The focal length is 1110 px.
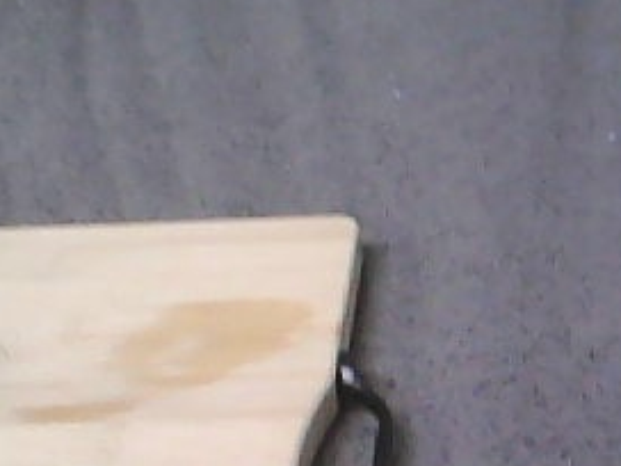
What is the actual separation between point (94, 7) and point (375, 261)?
0.337 meters

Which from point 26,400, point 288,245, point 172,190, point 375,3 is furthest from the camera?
point 375,3

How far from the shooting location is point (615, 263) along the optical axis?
0.439 m

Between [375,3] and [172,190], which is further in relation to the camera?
[375,3]

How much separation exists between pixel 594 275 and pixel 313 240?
0.371 feet

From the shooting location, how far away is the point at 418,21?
65.1 cm

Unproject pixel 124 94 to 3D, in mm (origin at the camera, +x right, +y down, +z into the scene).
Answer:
(-98, -73, 620)

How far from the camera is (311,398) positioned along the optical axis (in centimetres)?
37.5

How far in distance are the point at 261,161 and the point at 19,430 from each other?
0.663ft

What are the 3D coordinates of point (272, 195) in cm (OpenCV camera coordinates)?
(-1.7, -1.7, 51.6)

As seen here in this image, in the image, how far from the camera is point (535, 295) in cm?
43.0

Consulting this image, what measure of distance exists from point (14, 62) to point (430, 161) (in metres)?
0.273

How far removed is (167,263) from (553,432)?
0.169 metres

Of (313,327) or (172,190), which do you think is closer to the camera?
(313,327)

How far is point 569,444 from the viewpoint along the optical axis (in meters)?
0.363

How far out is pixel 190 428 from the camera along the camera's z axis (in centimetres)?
37.2

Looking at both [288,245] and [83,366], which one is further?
[288,245]

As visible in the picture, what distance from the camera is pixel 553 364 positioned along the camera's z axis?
397 mm

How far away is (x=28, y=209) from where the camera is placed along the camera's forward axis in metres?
0.535

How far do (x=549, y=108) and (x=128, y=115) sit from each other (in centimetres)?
21.6

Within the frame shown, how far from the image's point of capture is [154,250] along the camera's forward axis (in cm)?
45.9

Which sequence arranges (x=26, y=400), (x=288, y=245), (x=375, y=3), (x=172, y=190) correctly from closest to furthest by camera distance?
(x=26, y=400)
(x=288, y=245)
(x=172, y=190)
(x=375, y=3)

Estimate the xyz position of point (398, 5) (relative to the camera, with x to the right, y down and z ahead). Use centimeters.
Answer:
(5.3, -13.5, 67.4)
